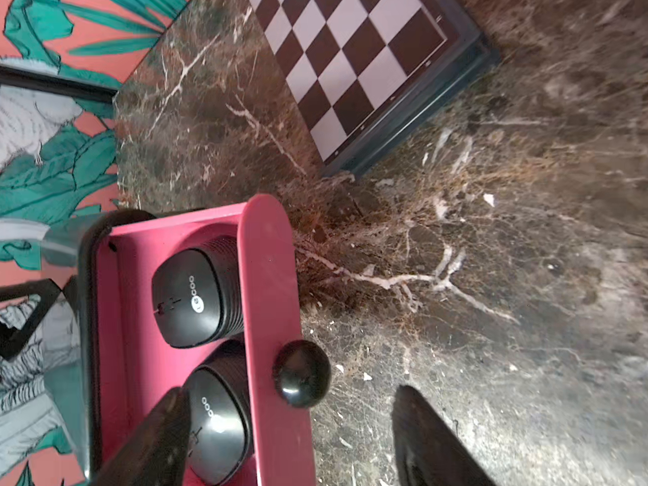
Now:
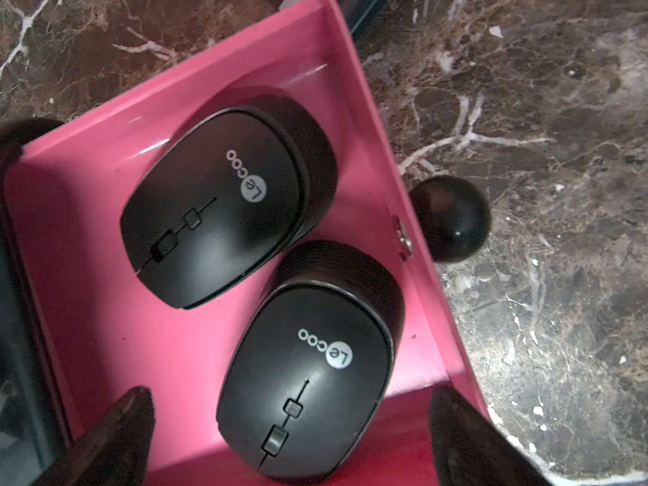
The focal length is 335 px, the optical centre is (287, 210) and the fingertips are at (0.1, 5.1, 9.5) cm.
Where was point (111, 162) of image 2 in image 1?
[158, 239]
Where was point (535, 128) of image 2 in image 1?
[504, 303]
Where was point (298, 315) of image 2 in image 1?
[203, 387]
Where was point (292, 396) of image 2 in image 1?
[194, 431]
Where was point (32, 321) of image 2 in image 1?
[94, 328]
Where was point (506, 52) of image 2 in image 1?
[494, 222]
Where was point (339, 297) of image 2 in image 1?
[226, 390]
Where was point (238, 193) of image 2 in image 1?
[190, 302]
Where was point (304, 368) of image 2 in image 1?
[201, 419]
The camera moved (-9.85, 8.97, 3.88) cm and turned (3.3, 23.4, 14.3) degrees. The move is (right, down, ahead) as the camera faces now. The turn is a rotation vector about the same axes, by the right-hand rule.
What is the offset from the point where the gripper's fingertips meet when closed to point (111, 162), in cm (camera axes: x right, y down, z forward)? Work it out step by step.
Same point in image 1: (158, 239)
Lens distortion: small
Corrected for the turn = (158, 239) rotated by (-3.3, -23.4, -14.3) degrees = (-23, 332)
Shift in y = 332 - 162 = 170 px
Pixels from centre = 332 - 210 = 122 px
Depth = (focal length * move down - pixels from centre * move ahead) / shift = (335 * 8.97 - 122 * 3.88) / 170 = (3004.95 - 473.36) / 170 = 2531.59 / 170 = 14.9 cm
Right of the camera = (x - centre x) * depth / focal length = (111 - 287) * 14.9 / 335 = -7.8 cm
Down from the camera = (y - centre y) * depth / focal length = (162 - 210) * 14.9 / 335 = -2.1 cm
Offset = (right, down, depth) - fingertips = (-7.8, -2.1, 14.9) - (0.1, 5.1, 9.5) = (-7.9, -7.2, 5.4) cm
Would closing now pinch that exact spot? no
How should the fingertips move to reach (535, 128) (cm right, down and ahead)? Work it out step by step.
Same point in image 1: (504, 303)
Lens distortion: small
Corrected for the turn = (504, 303) rotated by (-3.3, -23.4, -14.3) degrees = (361, 274)
Shift in x = 361 - 535 = -174 px
Pixels from centre = 361 - 287 = 74 px
Depth = (focal length * move right - pixels from centre * move ahead) / shift = (335 * (-9.85) - 74 * 3.88) / (-174) = (-3299.75 - 287.12) / (-174) = -3586.87 / (-174) = 20.6 cm
Right of the camera ~ 15.3 cm
Down from the camera ~ -4.8 cm
Offset = (right, down, depth) - fingertips = (15.3, -4.8, 20.6) - (0.1, 5.1, 9.5) = (15.2, -9.9, 11.1) cm
Would closing now pinch that exact spot? no
